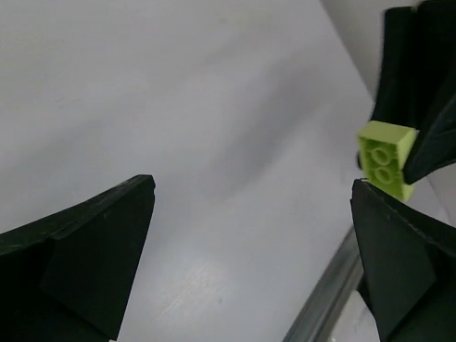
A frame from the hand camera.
how far ahead of the gripper tips is the green brick along its axis
6.6 centimeters

Looking at the gripper, is the green brick off to its left or its right?
right

